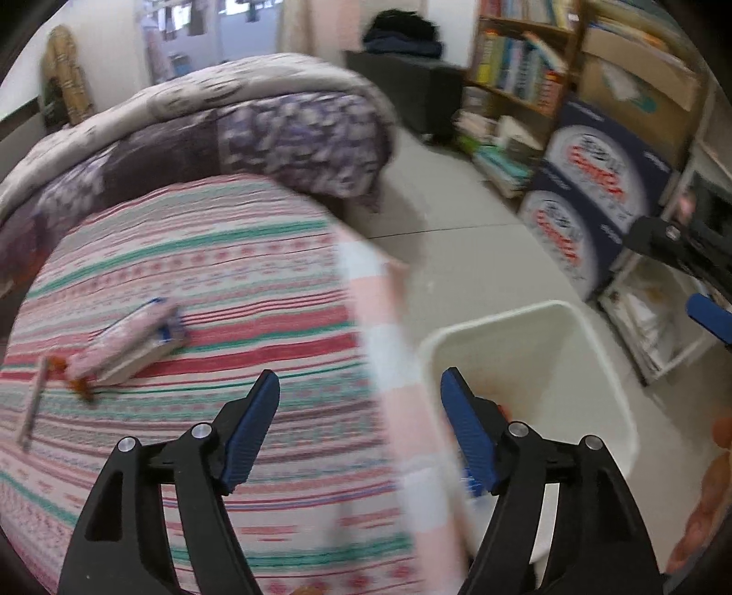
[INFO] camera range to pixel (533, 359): 12.8 in
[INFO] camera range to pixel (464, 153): 43.1 in
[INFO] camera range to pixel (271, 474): 6.4 in
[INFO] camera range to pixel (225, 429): 3.0 in
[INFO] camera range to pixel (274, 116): 15.3 in
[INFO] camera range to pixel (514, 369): 13.9 in
